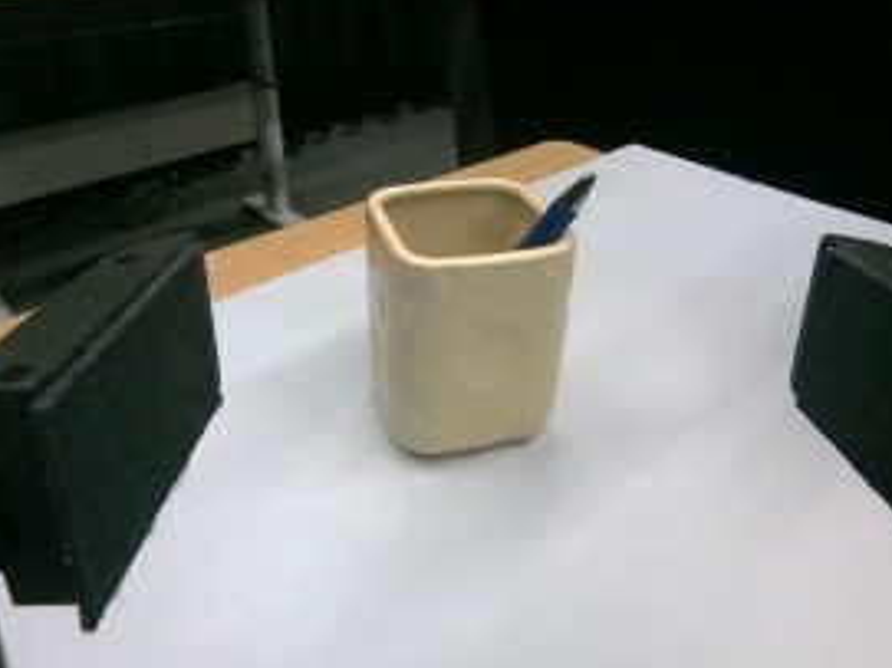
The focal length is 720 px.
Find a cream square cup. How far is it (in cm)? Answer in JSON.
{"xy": [469, 314], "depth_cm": 29.3}
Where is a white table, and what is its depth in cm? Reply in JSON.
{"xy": [676, 564], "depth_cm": 29.1}
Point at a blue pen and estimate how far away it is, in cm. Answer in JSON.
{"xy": [557, 212], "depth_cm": 30.0}
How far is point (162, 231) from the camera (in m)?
1.927
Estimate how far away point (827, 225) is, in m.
0.576
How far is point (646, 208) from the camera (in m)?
0.596
